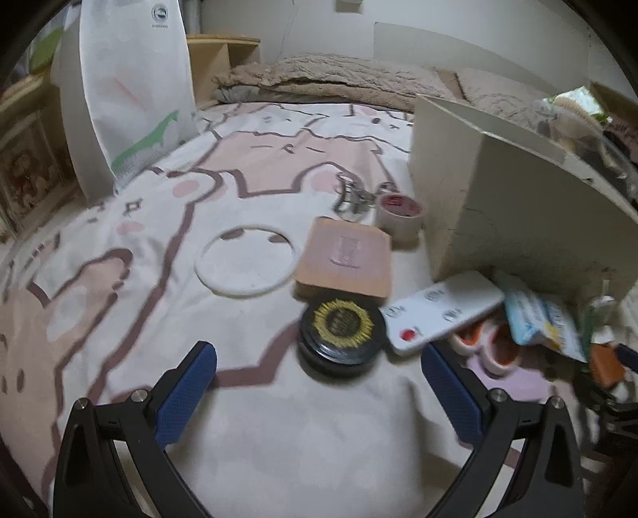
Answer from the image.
Input: What's the difference between how far the tan square case located at (347, 259) is and how far point (352, 469) is from the camera (m)? Return JSON.
Output: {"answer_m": 0.084}
Input: Can you measure the tape roll located at (399, 211) to the tan square case located at (347, 259) (m)? Return JSON.
Output: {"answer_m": 0.075}
Input: I need the actual distance from the white remote located at (439, 311) to the bed sheet located at (120, 259), not the on-screen one. (in m) Return JSON.
Output: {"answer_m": 0.258}
Input: From where this photo was taken, how far away is the white remote located at (439, 311) (m)? Return JSON.
Output: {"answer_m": 0.134}
Input: the black round tin located at (343, 331) or point (176, 263) nearer to camera
Return JSON.
Output: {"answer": "black round tin located at (343, 331)"}
Input: How far is point (174, 222) beyond point (397, 407) as seen from the camera (m)? Return JSON.
Output: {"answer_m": 0.102}
